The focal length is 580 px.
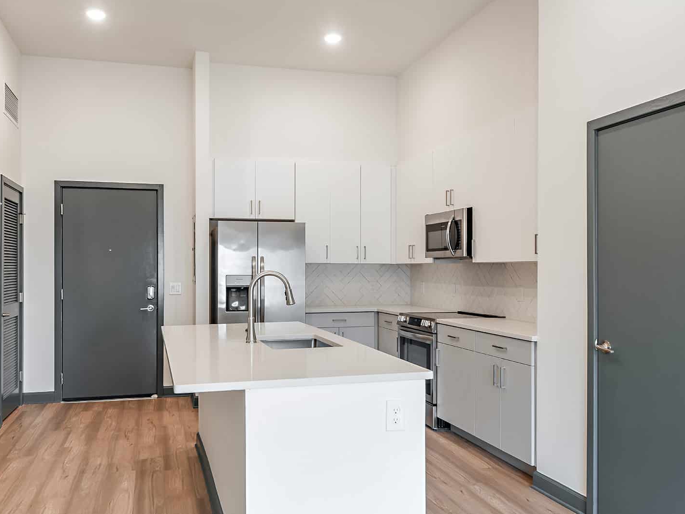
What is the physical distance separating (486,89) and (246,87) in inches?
92.0

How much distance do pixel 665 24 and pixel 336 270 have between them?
382 centimetres

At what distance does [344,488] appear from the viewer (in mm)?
2113

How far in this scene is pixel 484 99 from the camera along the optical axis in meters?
4.41

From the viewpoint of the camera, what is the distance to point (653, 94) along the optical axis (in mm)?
2576

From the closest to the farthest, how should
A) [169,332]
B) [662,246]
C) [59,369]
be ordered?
[662,246] → [169,332] → [59,369]

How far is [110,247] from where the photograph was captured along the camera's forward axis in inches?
211

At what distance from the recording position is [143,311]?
543 cm

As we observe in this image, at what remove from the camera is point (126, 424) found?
452 cm

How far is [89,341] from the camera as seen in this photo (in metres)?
5.29

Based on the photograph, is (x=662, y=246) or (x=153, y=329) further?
(x=153, y=329)

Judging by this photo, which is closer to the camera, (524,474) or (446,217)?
(524,474)

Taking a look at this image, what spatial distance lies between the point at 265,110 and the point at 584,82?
3.32 m

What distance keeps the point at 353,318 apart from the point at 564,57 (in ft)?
9.63

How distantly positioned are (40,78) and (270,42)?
7.17ft

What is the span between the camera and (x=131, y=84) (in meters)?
5.48

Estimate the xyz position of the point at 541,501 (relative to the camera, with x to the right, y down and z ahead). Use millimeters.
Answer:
(1050, 1294, 3093)

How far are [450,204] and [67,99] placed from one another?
3.63 meters

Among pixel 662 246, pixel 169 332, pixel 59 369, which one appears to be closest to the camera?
pixel 662 246

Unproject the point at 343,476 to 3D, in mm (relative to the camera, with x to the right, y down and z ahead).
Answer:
(4, 805, 2113)

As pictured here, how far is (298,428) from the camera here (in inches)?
81.2

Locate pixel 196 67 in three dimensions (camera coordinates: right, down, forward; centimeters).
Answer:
(-133, -172, 522)
